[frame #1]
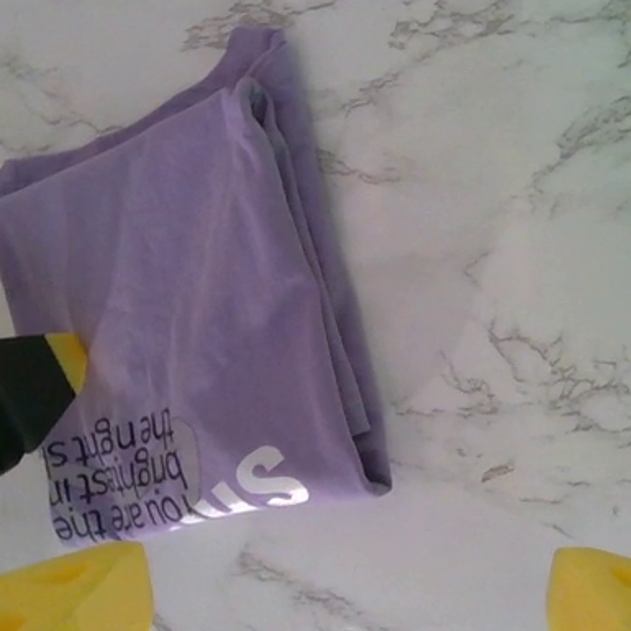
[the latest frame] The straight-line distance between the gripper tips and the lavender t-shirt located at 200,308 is 0.231 m.
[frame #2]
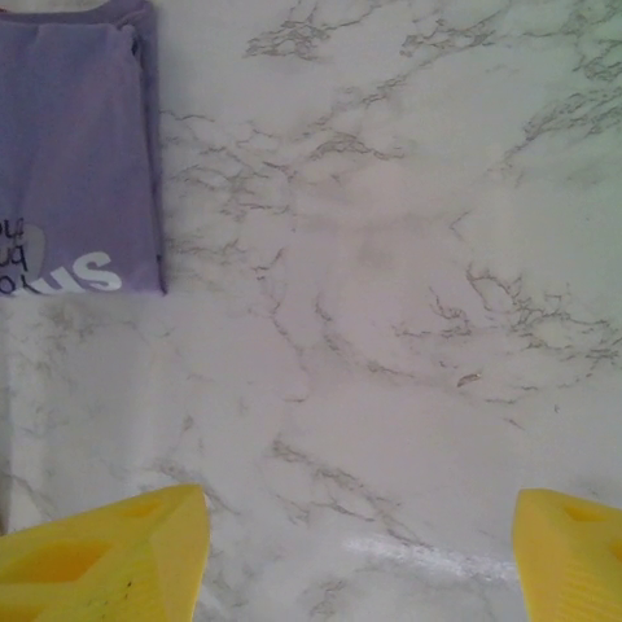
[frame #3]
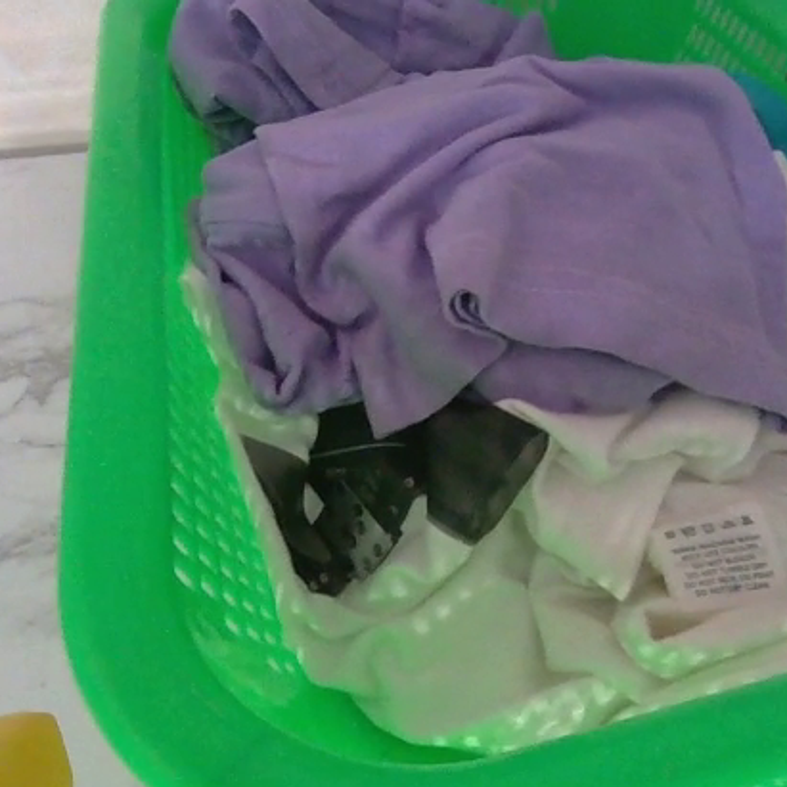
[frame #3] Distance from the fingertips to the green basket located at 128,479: 0.089 m.
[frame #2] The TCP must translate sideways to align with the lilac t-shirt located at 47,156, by 0.231 m to the left.
